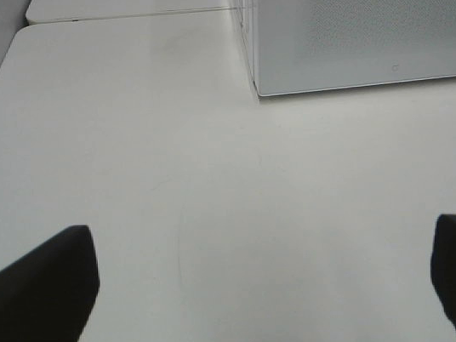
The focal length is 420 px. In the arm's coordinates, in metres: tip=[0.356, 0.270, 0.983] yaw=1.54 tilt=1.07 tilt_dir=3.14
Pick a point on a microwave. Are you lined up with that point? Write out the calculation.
Microwave: pixel (331, 19)
Where the gripper would land if it went straight down: below the picture
Gap right in the picture ≈ 0.076 m
Gap up in the picture ≈ 0.351 m
Picture right, in the arm's axes = (cos(yaw), sin(yaw)) = (cos(1.54), sin(1.54)) = (0.031, 1.000)
Picture up, in the arm's axes = (-sin(yaw), cos(yaw)) = (-1.000, 0.031)
Move = gap right × picture right + gap up × picture up = 0.076 × (0.031, 1.000) + 0.351 × (-1.000, 0.031) = (-0.349, 0.087) m
Target = tip + move = (0.356, 0.270) + (-0.349, 0.087) = (0.007, 0.357) m
Length of the move = √((-0.349)² + 0.087²) = 0.360 m
Lined up (within 0.02 m)? 0.360 ≥ 0.02, so no
